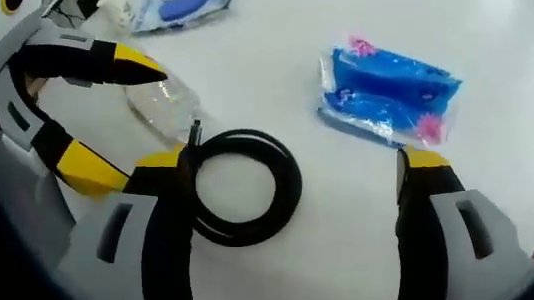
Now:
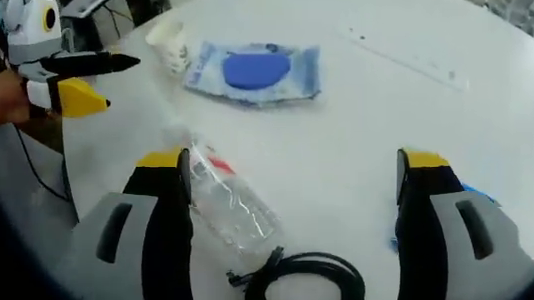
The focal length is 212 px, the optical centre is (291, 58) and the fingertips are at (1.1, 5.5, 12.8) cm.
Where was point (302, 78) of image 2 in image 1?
out of view
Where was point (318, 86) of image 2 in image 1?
out of view
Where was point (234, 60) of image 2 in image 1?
[167, 3]
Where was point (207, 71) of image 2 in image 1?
[147, 17]
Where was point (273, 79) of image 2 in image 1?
[197, 5]
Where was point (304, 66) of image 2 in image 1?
out of view
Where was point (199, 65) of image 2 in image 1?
[141, 15]
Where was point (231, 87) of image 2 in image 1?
[165, 21]
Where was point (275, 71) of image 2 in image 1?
out of view
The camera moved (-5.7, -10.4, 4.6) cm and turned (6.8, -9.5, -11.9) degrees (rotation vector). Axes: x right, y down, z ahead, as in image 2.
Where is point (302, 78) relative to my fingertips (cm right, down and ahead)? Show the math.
In image 1: out of view, so can't triangulate
Depth ≈ 29.9 cm
Right of the camera = (x - centre x) × depth / focal length = (302 - 291) × 29.9 / 212 = 1.6 cm
Down from the camera = (y - centre y) × depth / focal length = (78 - 58) × 29.9 / 212 = 2.8 cm
From the fingertips = (right, down, depth) - fingertips = (1.6, 2.8, 29.9) - (1.1, 5.5, 12.8) = (0.5, -2.7, 17.1) cm
Between the fingers? no
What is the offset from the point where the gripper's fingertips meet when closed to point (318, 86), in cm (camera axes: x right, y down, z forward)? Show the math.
In image 1: out of view, so can't triangulate
Depth ≈ 26.9 cm
Right of the camera = (x - centre x) × depth / focal length = (318 - 291) × 26.9 / 212 = 3.4 cm
Down from the camera = (y - centre y) × depth / focal length = (86 - 58) × 26.9 / 212 = 3.6 cm
From the fingertips = (right, down, depth) - fingertips = (3.4, 3.6, 26.9) - (1.1, 5.5, 12.8) = (2.3, -1.9, 14.1) cm
Between the fingers? no
